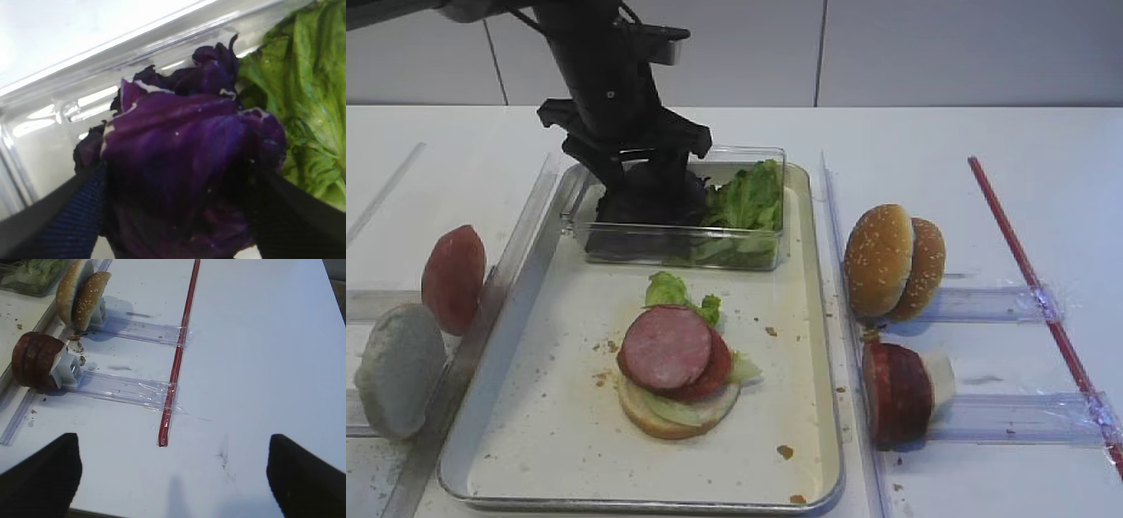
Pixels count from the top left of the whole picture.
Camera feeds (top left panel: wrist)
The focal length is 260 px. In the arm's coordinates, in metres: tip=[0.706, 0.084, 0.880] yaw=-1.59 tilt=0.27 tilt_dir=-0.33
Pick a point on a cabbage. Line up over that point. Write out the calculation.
Cabbage: at (183, 162)
Going straight down, the gripper lands at: (175, 178)
Gap right in the image ≈ 0.002 m
Gap up in the image ≈ 0.012 m
Image right, in the arm's axes = (cos(yaw), sin(yaw)) = (cos(-1.59), sin(-1.59)) = (-0.019, -1.000)
Image up, in the arm's axes = (-sin(yaw), cos(yaw)) = (1.000, -0.019)
Move = gap right × image right + gap up × image up = 0.002 × (-0.019, -1.000) + 0.012 × (1.000, -0.019) = (0.012, -0.002) m
Goal = tip + move = (0.706, 0.084) + (0.012, -0.002) = (0.718, 0.082) m
Length of the move = √(0.012² + (-0.002)²) = 0.012 m
Already lined up (within 0.02 m)? 0.012 < 0.02, so yes
